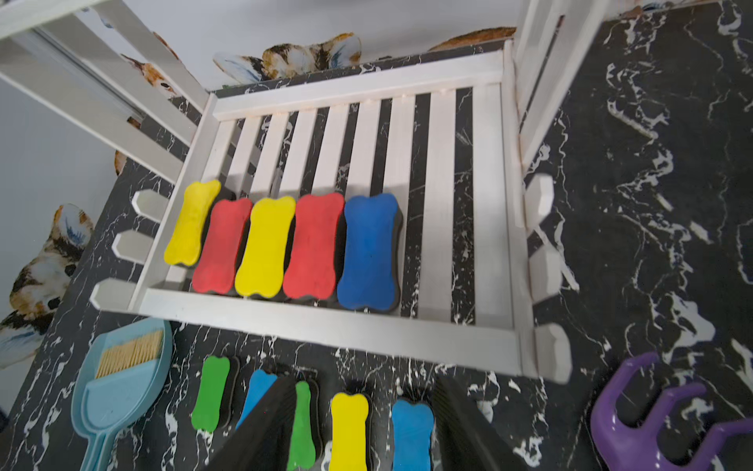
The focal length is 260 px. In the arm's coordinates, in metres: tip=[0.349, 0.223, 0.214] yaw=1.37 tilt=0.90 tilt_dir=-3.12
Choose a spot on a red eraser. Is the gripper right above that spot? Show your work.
Red eraser: at (213, 275)
Where the gripper would land: (420, 371)
Gap right in the image ≈ -0.129 m
Gap up in the image ≈ 0.062 m
Image right, in the arm's axes = (cos(yaw), sin(yaw)) = (cos(1.37), sin(1.37)) = (0.199, 0.980)
Image up, in the arm's axes = (-sin(yaw), cos(yaw)) = (-0.980, 0.199)
Move = gap right × image right + gap up × image up = -0.129 × (0.199, 0.980) + 0.062 × (-0.980, 0.199) = (-0.086, -0.114) m
New position = tip + move = (0.349, 0.223) + (-0.086, -0.114) = (0.263, 0.109) m
Length of the move = √((-0.086)² + (-0.114)²) = 0.143 m
Lined up (within 0.02 m)? 0.143 ≥ 0.02, so no
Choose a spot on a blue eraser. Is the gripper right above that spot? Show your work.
Blue eraser: at (367, 287)
Where the gripper would land: (420, 371)
Gap right in the image ≈ -0.013 m
Gap up in the image ≈ 0.046 m
Image right, in the arm's axes = (cos(yaw), sin(yaw)) = (cos(1.37), sin(1.37)) = (0.199, 0.980)
Image up, in the arm's axes = (-sin(yaw), cos(yaw)) = (-0.980, 0.199)
Move = gap right × image right + gap up × image up = -0.013 × (0.199, 0.980) + 0.046 × (-0.980, 0.199) = (-0.048, -0.004) m
New position = tip + move = (0.349, 0.223) + (-0.048, -0.004) = (0.301, 0.219) m
Length of the move = √((-0.048)² + (-0.004)²) = 0.048 m
Lined up (within 0.02 m)? 0.048 ≥ 0.02, so no
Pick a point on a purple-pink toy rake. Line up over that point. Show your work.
Purple-pink toy rake: at (626, 445)
Where the gripper would land: (420, 371)
Gap right in the image ≈ 0.156 m
Gap up in the image ≈ -0.046 m
Image right, in the arm's axes = (cos(yaw), sin(yaw)) = (cos(1.37), sin(1.37)) = (0.199, 0.980)
Image up, in the arm's axes = (-sin(yaw), cos(yaw)) = (-0.980, 0.199)
Move = gap right × image right + gap up × image up = 0.156 × (0.199, 0.980) + (-0.046) × (-0.980, 0.199) = (0.076, 0.144) m
New position = tip + move = (0.349, 0.223) + (0.076, 0.144) = (0.425, 0.367) m
Length of the move = √(0.076² + 0.144²) = 0.163 m
Lined up already (within 0.02 m)? 0.163 ≥ 0.02, so no
